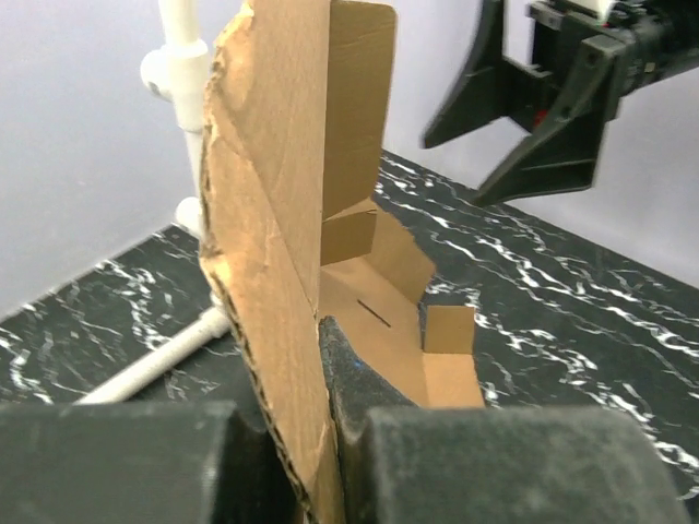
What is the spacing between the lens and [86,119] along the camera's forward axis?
1.786ft

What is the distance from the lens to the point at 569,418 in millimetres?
34

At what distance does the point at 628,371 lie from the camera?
55.2 centimetres

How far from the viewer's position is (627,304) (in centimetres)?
62.9

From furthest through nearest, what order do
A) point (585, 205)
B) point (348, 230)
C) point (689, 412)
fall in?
point (585, 205)
point (689, 412)
point (348, 230)

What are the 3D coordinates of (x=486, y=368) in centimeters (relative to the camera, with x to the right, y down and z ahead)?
(15.6, 12.2, 54.7)

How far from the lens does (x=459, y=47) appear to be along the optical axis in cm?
73.6

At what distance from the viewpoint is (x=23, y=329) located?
551 mm

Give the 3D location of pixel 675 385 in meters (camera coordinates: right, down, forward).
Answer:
(0.364, 0.139, 0.543)

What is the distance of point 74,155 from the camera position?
0.552m

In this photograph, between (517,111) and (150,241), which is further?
(150,241)

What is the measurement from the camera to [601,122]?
1.021 feet

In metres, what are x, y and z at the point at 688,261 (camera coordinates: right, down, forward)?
(0.467, -0.001, 0.673)

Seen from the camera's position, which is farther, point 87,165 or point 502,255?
point 502,255

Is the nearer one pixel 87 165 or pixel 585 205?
pixel 87 165

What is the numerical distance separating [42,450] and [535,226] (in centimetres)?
77.5

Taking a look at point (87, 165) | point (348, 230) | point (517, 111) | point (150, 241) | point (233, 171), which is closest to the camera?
point (233, 171)

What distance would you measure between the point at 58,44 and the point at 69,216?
20.5 cm

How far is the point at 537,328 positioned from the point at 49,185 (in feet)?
2.028

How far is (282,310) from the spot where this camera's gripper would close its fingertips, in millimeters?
68

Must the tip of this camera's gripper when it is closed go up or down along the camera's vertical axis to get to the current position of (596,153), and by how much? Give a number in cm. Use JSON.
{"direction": "up", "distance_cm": 9.3}

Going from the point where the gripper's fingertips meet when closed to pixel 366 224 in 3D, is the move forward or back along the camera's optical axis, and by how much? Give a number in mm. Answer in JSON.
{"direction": "forward", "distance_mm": 311}

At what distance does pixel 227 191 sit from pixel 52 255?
628 millimetres

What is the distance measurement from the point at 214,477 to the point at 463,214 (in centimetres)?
75.0

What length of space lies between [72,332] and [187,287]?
0.481ft

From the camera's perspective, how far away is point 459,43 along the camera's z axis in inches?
28.84

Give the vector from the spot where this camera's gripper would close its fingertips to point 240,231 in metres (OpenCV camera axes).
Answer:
(-0.005, -0.024, -0.077)
